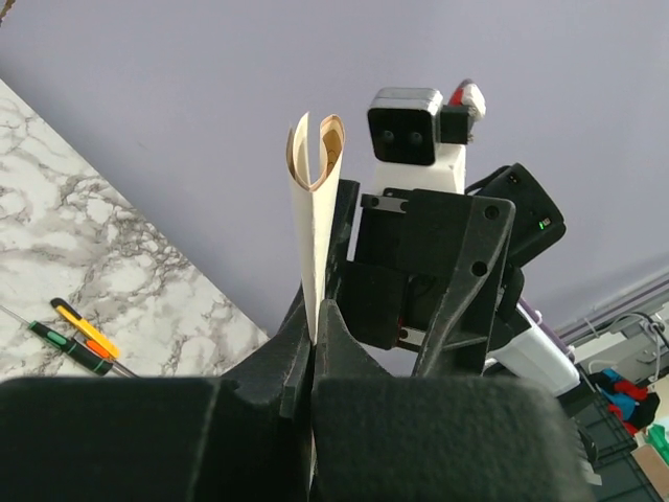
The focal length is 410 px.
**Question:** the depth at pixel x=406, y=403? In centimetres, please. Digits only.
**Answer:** 3.3

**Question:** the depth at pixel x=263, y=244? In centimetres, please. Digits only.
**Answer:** 77.6

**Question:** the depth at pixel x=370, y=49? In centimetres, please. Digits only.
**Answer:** 61.4

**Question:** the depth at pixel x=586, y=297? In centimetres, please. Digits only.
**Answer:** 79.4

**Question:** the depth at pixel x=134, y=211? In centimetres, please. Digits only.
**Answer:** 71.2

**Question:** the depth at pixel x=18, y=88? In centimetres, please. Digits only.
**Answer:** 67.1

